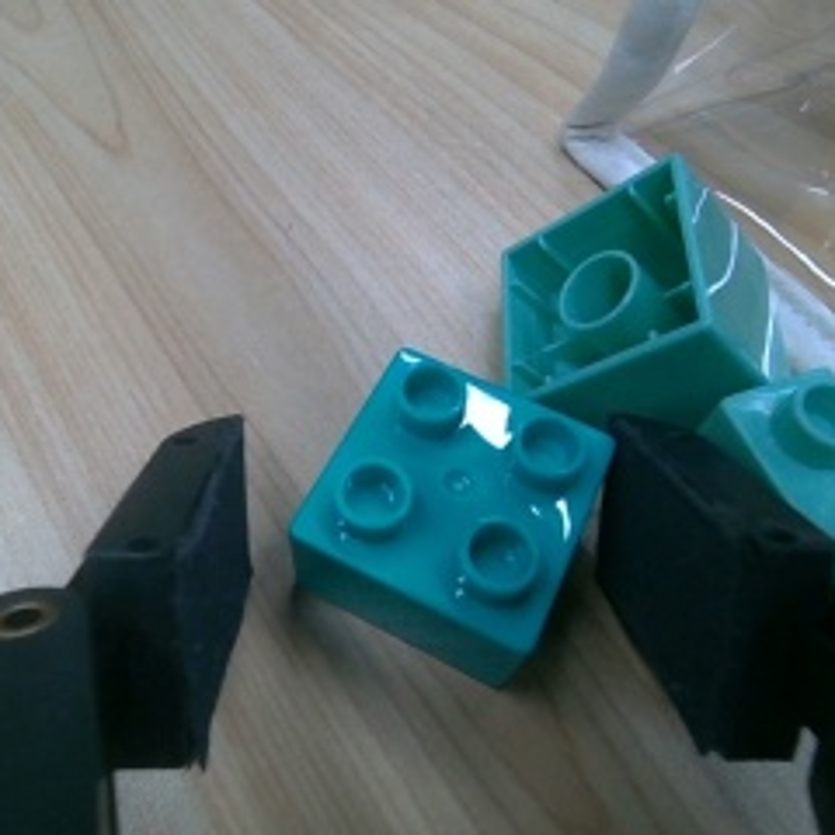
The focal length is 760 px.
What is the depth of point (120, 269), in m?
0.135
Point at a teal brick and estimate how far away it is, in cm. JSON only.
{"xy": [440, 520], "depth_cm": 9.3}
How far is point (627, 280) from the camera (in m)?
0.109
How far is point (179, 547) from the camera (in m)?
0.068
